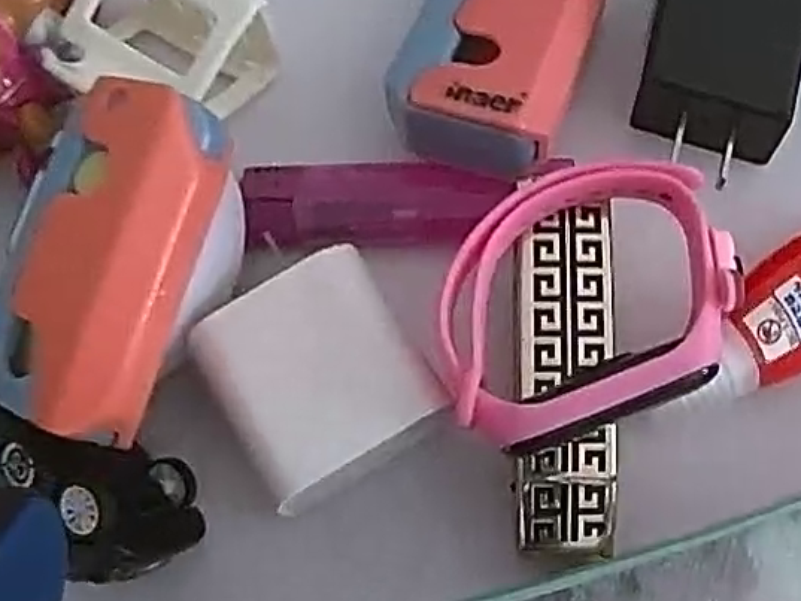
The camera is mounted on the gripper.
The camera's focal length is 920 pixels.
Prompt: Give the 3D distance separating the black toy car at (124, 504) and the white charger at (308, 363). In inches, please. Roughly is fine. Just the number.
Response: 2

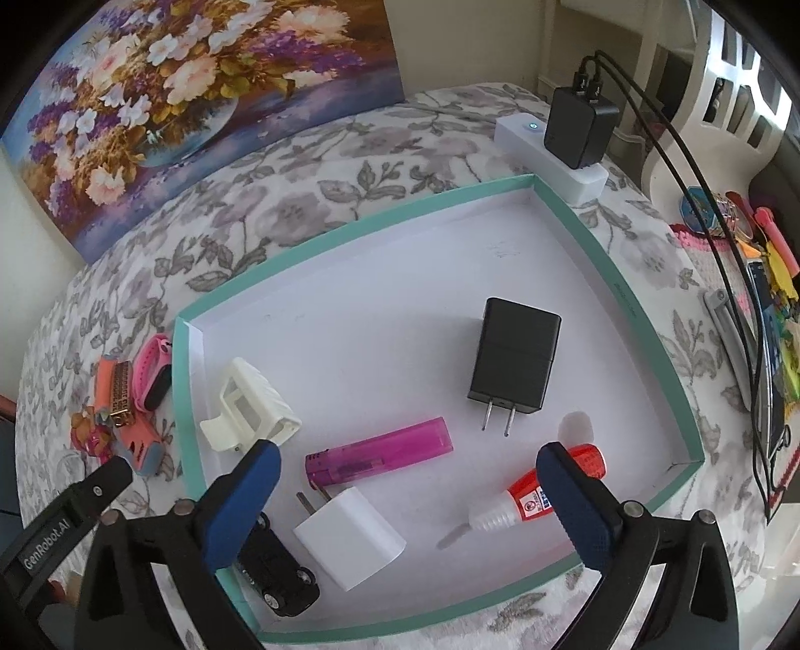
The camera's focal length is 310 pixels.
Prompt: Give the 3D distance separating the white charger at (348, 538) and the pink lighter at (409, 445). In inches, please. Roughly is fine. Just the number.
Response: 2

